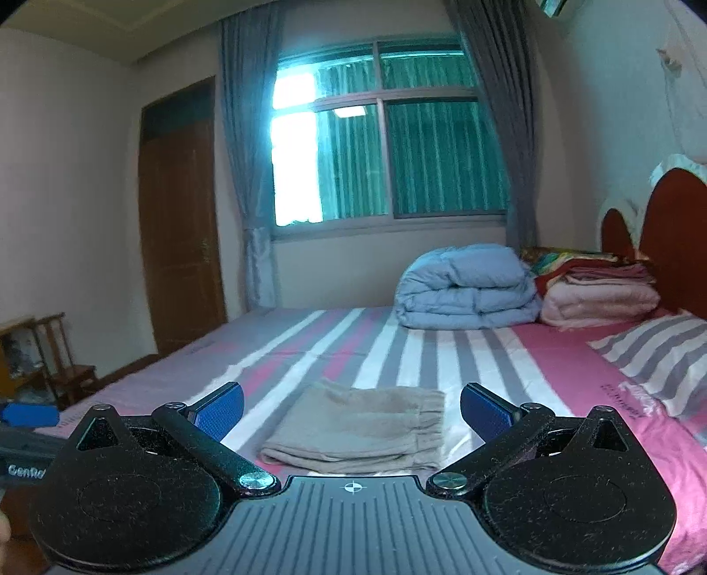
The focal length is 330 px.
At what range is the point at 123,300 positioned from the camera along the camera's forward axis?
215.8 cm

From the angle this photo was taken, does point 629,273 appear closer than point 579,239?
Yes

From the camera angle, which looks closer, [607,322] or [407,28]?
[607,322]

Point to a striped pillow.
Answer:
(662, 354)

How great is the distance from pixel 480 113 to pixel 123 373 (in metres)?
3.235

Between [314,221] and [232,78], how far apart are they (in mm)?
1286

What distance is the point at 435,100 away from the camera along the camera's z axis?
1.823 metres

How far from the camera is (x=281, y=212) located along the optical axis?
7.192 ft

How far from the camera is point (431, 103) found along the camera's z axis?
185.5cm

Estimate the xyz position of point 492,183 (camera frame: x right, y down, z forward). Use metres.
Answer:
(0.881, -0.799, 1.888)

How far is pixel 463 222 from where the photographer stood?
191.2cm

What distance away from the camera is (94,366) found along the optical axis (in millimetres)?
1593

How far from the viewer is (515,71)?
1.546 m

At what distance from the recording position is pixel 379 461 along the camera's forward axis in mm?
454

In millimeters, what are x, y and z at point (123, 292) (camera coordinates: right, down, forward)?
(-1864, -120, 2159)

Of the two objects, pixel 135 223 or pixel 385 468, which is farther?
pixel 135 223

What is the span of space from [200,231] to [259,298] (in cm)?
72.6

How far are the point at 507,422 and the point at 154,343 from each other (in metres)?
2.997
